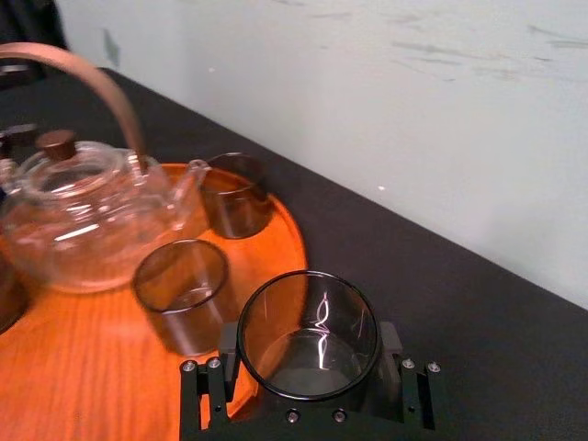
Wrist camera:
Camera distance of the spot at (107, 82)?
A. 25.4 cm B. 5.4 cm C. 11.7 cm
A. 25.4 cm
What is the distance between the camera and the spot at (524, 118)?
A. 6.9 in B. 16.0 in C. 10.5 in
C. 10.5 in
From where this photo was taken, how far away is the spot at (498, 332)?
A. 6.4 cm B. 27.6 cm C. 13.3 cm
B. 27.6 cm
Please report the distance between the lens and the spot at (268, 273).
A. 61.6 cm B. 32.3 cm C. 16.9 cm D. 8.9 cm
B. 32.3 cm
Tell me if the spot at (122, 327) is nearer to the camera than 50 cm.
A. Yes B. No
A. Yes
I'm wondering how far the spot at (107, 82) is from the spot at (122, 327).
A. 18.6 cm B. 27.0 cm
A. 18.6 cm
